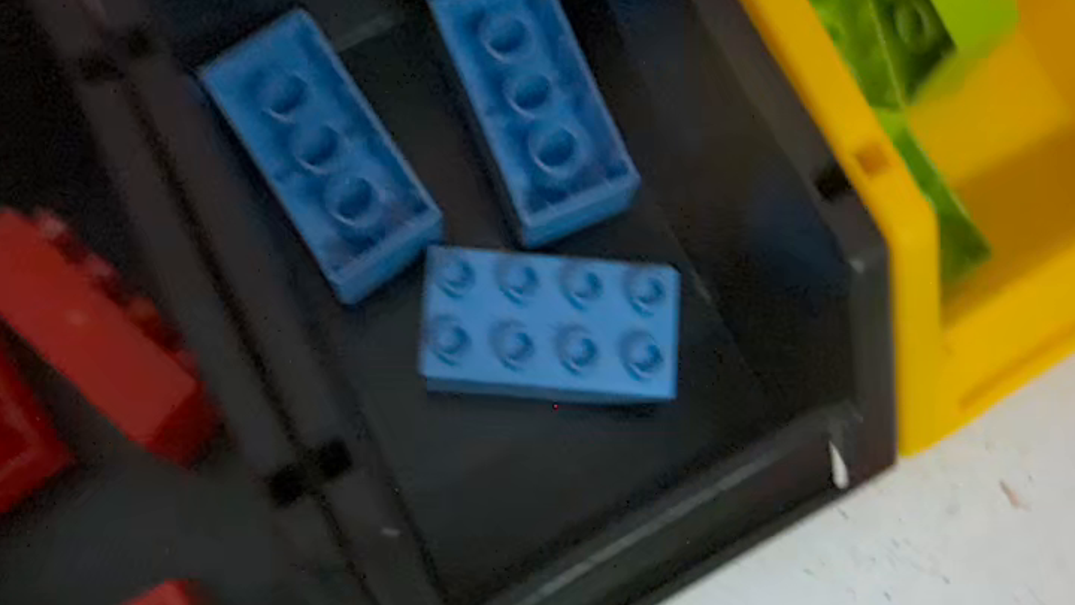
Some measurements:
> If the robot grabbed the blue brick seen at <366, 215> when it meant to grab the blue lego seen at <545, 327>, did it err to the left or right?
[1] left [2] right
1
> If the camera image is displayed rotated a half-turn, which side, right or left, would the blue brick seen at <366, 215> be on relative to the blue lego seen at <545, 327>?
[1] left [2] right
2
